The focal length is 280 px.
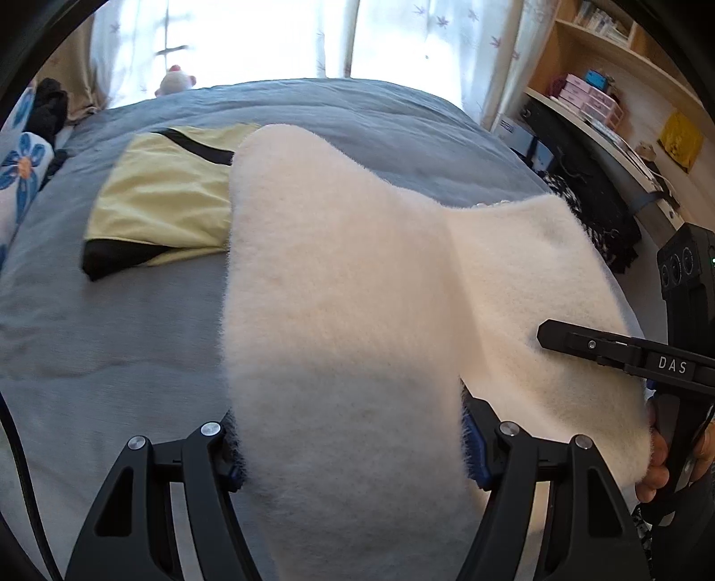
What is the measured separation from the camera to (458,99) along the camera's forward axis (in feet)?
3.066

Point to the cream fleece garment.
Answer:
(349, 313)

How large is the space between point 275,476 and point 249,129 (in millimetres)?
471

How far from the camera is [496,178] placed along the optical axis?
536 millimetres

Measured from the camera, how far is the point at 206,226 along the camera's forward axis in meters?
0.274

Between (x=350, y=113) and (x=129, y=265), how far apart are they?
588 mm

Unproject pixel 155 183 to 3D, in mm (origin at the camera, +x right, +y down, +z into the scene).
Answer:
(-282, -169, 284)

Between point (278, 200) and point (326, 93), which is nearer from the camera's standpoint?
point (278, 200)

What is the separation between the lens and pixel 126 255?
0.241m

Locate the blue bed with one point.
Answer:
[112,340]

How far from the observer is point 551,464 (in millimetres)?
56

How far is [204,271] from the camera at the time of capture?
273mm

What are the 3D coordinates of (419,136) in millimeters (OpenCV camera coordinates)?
(150, -399, 560)

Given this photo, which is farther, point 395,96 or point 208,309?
point 395,96

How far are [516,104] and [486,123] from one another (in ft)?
0.656

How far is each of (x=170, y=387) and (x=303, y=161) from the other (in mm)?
212

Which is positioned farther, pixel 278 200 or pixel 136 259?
pixel 136 259

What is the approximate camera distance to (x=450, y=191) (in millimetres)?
448

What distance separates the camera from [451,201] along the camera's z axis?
426mm
